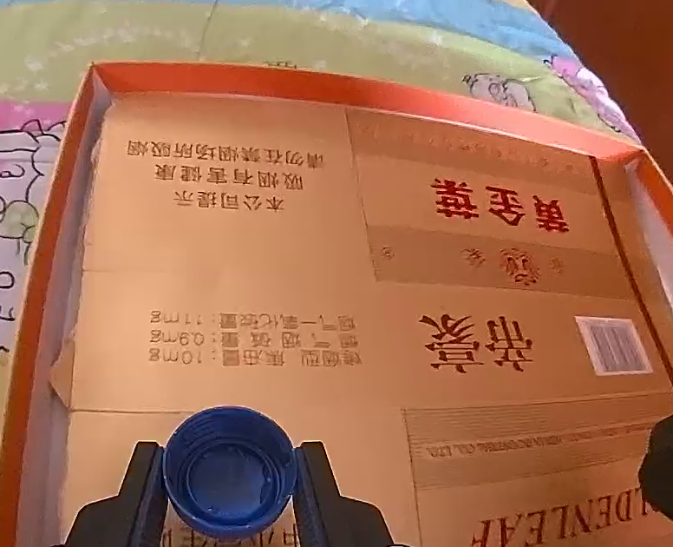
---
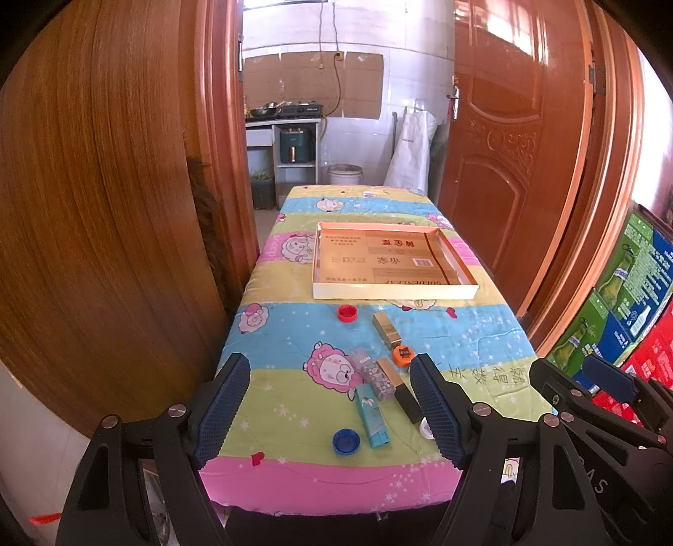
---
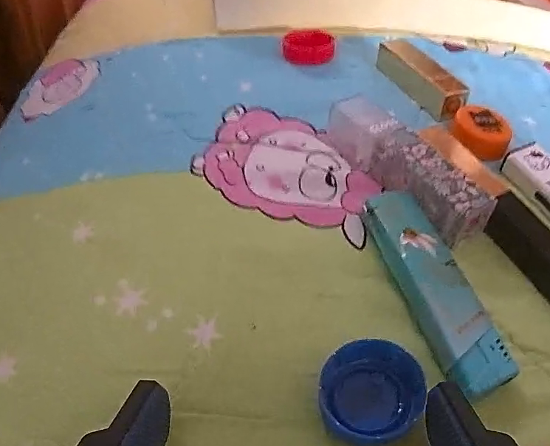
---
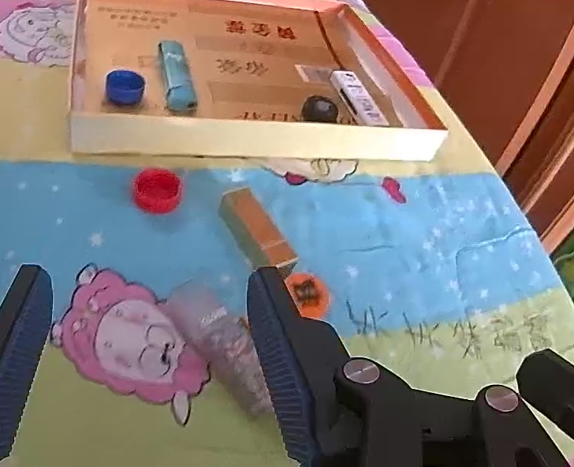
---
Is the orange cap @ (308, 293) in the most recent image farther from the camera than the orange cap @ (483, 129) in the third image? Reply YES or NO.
YES
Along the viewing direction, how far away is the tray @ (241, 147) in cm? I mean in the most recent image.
33.4 centimetres
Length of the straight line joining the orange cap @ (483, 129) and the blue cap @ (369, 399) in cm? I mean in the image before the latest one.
13.8 centimetres
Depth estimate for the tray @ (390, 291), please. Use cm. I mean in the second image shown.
42.1 centimetres
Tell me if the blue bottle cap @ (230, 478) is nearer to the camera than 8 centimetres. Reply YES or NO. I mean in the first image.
NO
